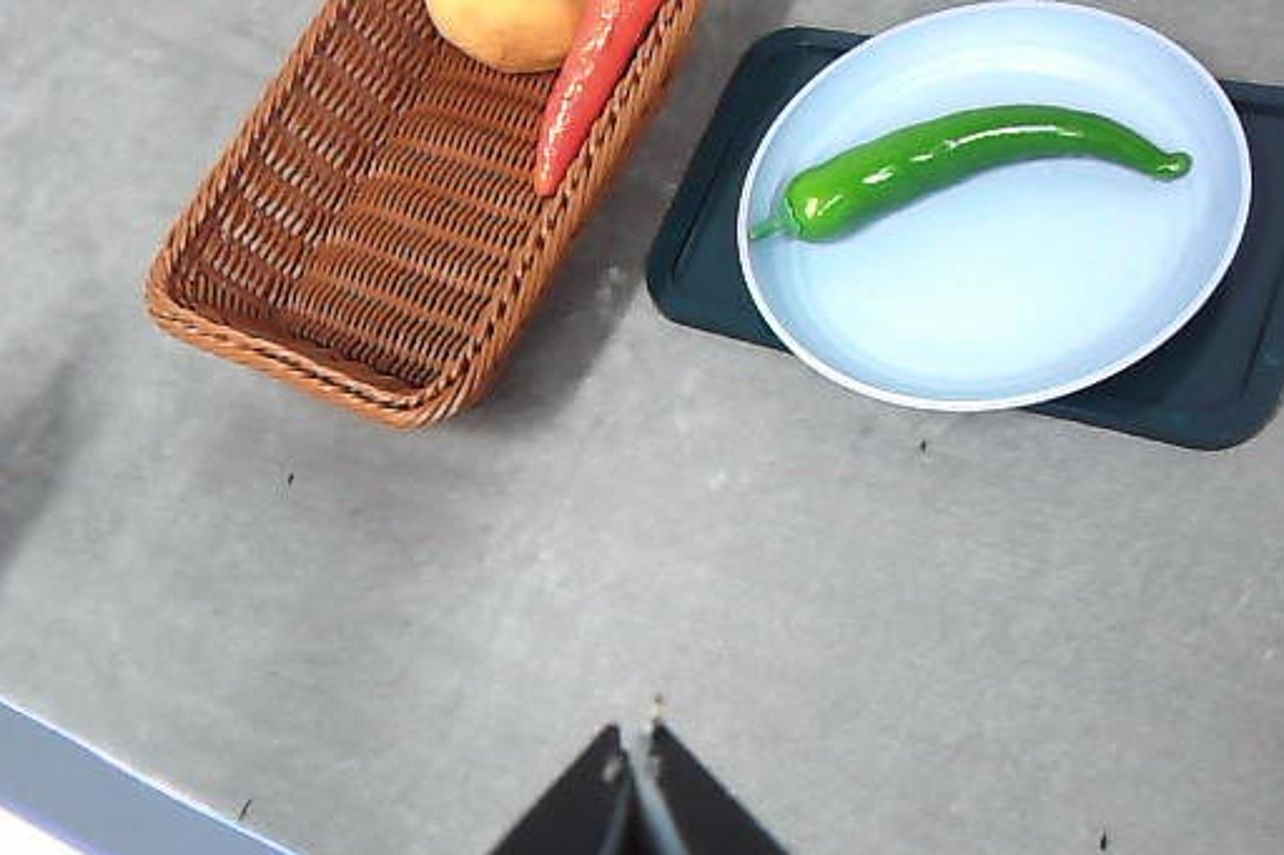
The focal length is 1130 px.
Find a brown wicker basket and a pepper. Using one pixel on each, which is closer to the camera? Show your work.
Brown wicker basket: at (367, 251), depth ≈ 57.3 cm
Pepper: at (868, 181), depth ≈ 47.7 cm
Compare the depths: 47.7 < 57.3
Answer: pepper
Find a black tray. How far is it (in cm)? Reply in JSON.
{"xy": [1207, 389], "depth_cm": 43.5}
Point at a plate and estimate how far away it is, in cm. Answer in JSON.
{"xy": [1024, 282], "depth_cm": 46.9}
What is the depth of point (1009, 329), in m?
0.464
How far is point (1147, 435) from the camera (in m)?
0.437
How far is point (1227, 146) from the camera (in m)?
0.441
